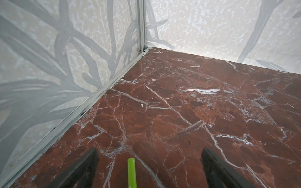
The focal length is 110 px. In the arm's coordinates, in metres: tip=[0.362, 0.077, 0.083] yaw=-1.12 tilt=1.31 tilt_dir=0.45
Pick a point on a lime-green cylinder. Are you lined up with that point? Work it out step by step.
Lime-green cylinder: pixel (132, 172)
Where the gripper would land, going straight down: (149, 177)
Gap right in the image ~ -0.024 m
Gap up in the image ~ 0.004 m
Image right, in the arm's axes = (cos(yaw), sin(yaw)) = (cos(-1.12), sin(-1.12)) = (0.436, -0.900)
Image up, in the arm's axes = (-sin(yaw), cos(yaw)) = (0.900, 0.436)
Move = gap right * image right + gap up * image up = -0.024 * (0.436, -0.900) + 0.004 * (0.900, 0.436) = (-0.007, 0.023) m
New position = tip + move = (0.362, 0.077) + (-0.007, 0.023) = (0.355, 0.100) m
Length of the move = sqrt((-0.007)**2 + 0.023**2) = 0.024 m
Lined up (within 0.02 m)? 0.024 >= 0.02, so no
